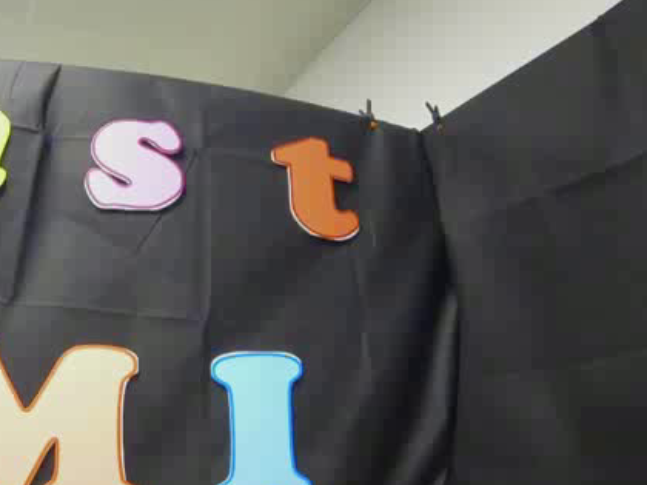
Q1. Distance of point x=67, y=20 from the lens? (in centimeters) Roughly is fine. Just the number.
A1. 186

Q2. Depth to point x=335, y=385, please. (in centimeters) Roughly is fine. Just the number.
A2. 85

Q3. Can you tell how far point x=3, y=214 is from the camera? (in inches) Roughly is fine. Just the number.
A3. 28

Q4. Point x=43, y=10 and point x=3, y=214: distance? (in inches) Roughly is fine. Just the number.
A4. 67

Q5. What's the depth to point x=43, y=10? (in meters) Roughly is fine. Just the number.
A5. 1.75

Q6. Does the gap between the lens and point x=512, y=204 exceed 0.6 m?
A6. Yep

